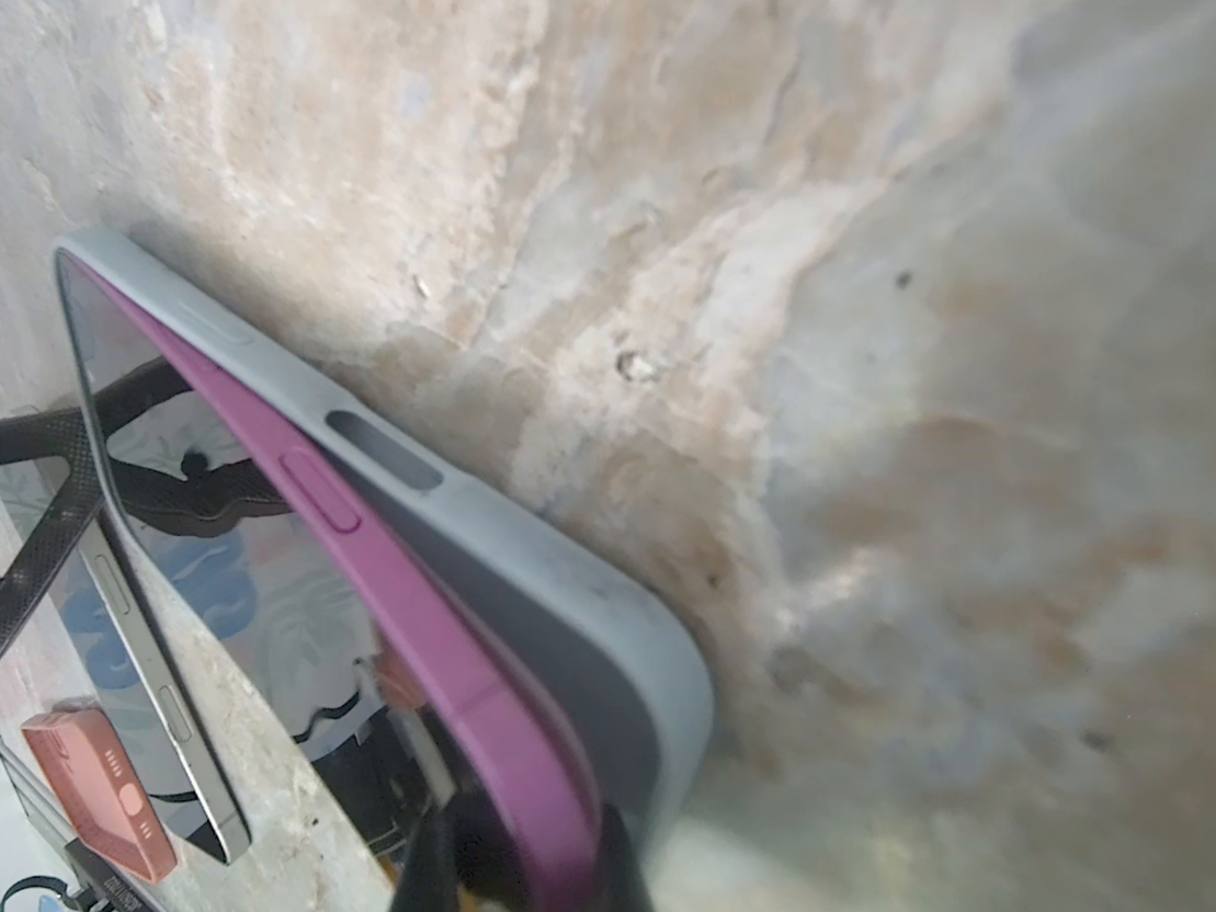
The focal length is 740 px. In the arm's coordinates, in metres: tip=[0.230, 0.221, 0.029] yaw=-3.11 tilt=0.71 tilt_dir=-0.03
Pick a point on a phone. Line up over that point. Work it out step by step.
Phone: pixel (477, 684)
Where the gripper would land: (595, 757)
Gap right in the picture: about -0.001 m
Gap up in the picture: about 0.027 m
Picture right, in the arm's axes = (cos(yaw), sin(yaw)) = (cos(-3.11), sin(-3.11)) = (-1.000, -0.032)
Picture up, in the arm's axes = (-sin(yaw), cos(yaw)) = (0.032, -1.000)
Move = gap right * picture right + gap up * picture up = -0.001 * (-1.000, -0.032) + 0.027 * (0.032, -1.000) = (0.002, -0.027) m
Goal = tip + move = (0.230, 0.221) + (0.002, -0.027) = (0.232, 0.194) m
Distance to move = sqrt(0.002^2 + (-0.027)^2) = 0.027 m
Already lined up (within 0.02 m)? 0.027 >= 0.02, so no
